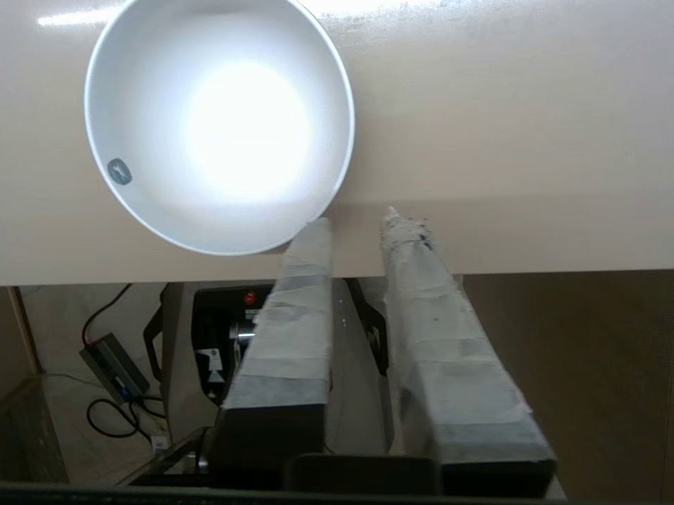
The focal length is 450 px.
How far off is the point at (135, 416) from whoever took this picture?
Approximately 1262 mm.

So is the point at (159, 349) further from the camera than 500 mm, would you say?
Yes.

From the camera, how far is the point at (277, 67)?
Approximately 230 mm.

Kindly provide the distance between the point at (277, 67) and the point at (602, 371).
Approximately 402 mm.

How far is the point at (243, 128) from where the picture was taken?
Approximately 240 mm.

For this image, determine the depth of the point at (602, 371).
Approximately 431 mm.

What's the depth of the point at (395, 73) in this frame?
Approximately 236 mm.

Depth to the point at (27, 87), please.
Approximately 246 mm.

